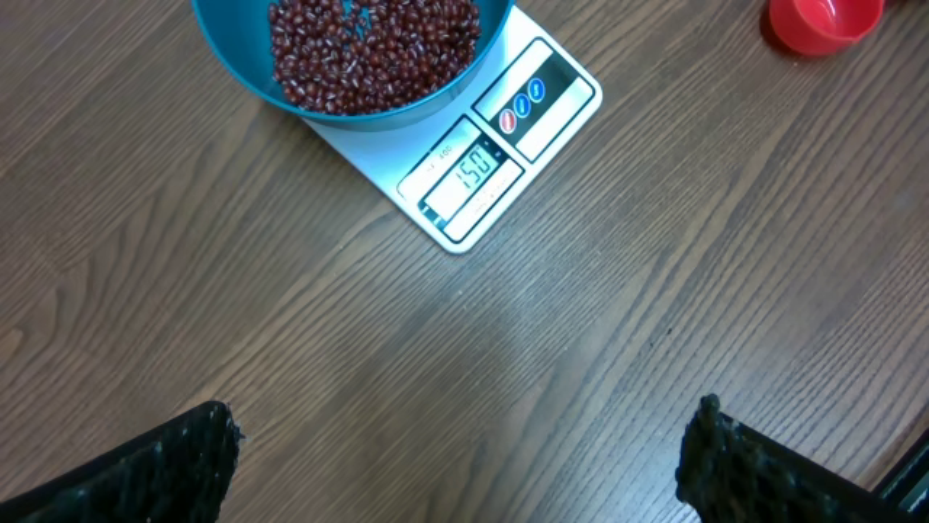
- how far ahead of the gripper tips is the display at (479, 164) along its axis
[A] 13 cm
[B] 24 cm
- [B] 24 cm
